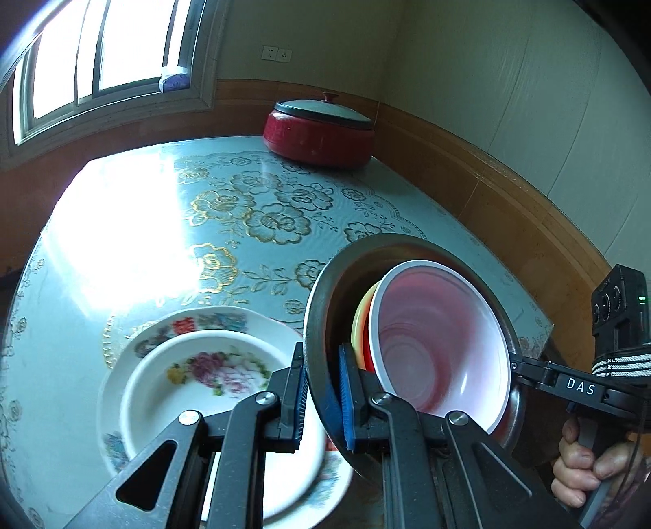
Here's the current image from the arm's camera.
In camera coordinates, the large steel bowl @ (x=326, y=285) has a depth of thirteen centimetres.
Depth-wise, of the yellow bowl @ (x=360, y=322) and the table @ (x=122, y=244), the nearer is the yellow bowl.
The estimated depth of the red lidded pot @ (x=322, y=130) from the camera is fifty-three centimetres.
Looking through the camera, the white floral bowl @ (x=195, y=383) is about eighteen centimetres away.
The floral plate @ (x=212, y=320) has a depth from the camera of twenty centimetres.
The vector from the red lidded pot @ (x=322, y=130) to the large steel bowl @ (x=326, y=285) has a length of fifty-five centimetres.
